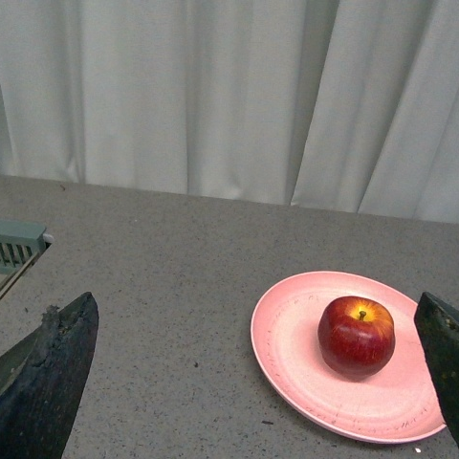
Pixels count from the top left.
finger alignment to the apple (cm; count right and up as positive): (12.4, -20.3)
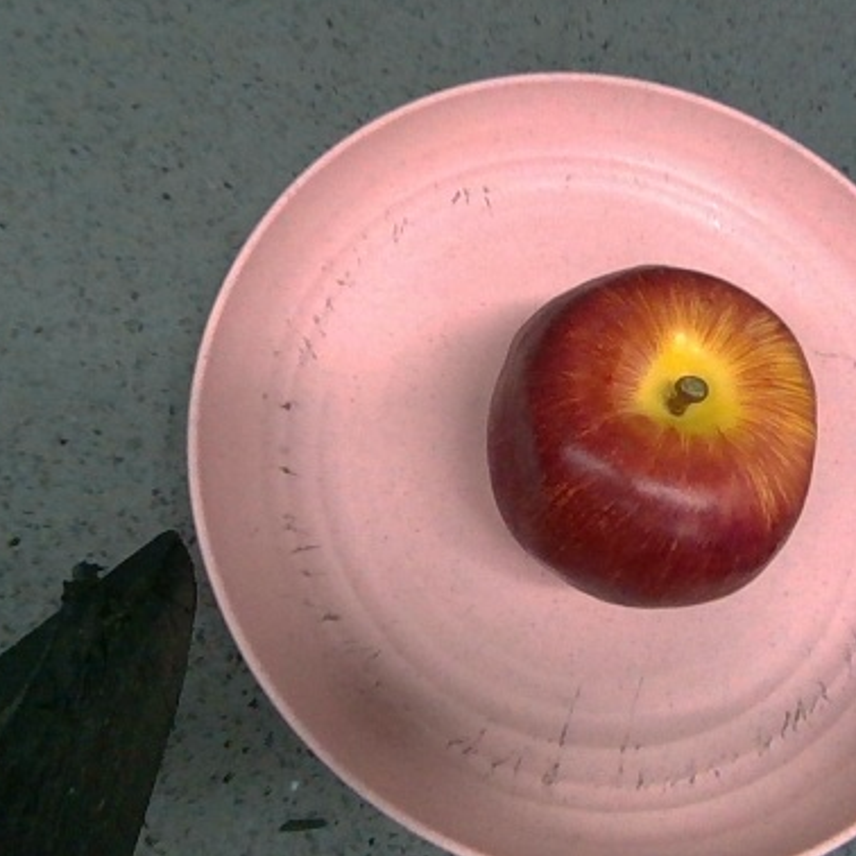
finger alignment to the plate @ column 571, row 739 (cm; positive means right and up): (1.4, -12.4)
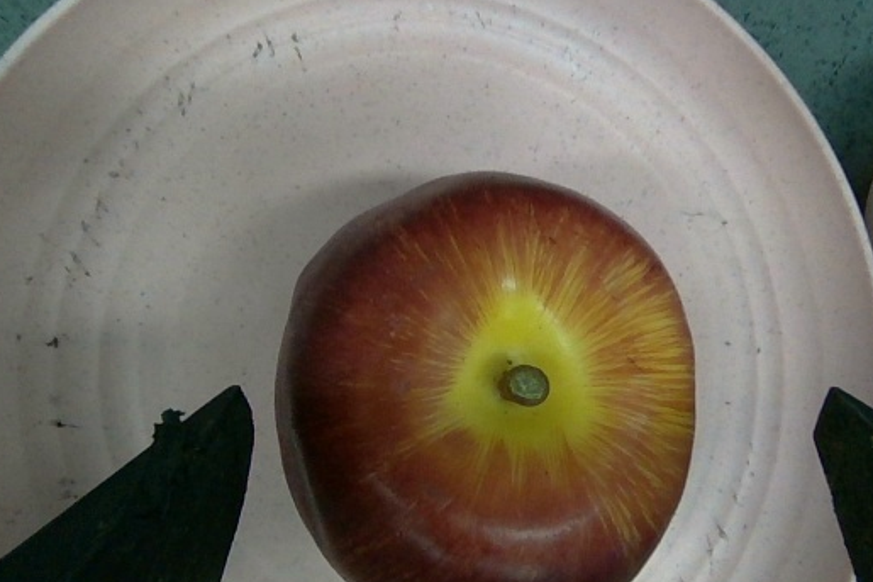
finger alignment to the apple (cm; use signs: + is right and up): (-0.7, 0.6)
